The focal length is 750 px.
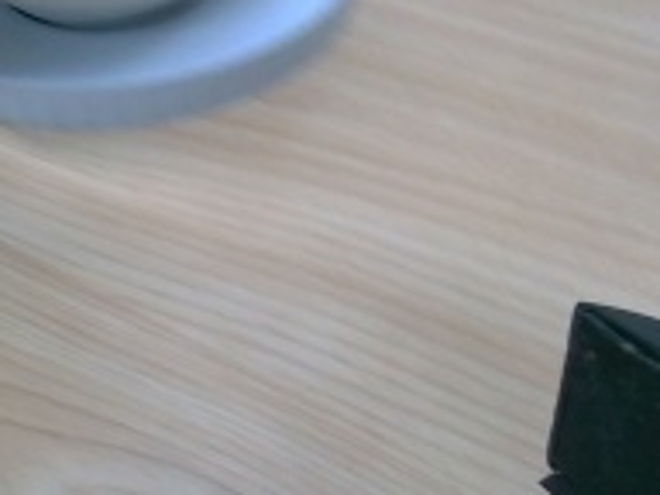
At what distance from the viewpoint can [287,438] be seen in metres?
0.15

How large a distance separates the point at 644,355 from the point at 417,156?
139 millimetres

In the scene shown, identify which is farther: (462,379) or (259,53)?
(259,53)

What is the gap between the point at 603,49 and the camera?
0.26 m

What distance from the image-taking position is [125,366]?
0.16 m

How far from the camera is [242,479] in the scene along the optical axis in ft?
0.48

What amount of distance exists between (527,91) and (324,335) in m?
0.11

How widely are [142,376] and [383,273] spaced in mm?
63

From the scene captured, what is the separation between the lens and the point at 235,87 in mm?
225

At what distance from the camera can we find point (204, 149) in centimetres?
21.3

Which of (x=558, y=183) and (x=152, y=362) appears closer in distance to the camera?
(x=152, y=362)

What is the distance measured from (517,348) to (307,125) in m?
0.09

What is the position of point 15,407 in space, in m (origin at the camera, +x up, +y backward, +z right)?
(-0.035, -0.152, -0.068)

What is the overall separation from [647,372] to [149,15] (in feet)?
0.64

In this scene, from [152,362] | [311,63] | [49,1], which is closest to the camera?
[152,362]

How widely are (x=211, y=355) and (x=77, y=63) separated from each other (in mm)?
105

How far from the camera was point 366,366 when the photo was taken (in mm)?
168

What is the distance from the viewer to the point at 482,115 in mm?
232

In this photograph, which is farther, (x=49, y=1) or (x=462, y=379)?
(x=49, y=1)

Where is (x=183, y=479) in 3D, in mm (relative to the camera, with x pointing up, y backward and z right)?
(-46, -145, -29)

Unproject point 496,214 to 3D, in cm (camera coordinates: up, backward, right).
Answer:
(0.8, -20.4, 4.1)

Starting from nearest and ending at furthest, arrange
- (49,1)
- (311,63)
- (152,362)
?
(152,362) → (49,1) → (311,63)

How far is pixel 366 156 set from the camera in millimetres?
216
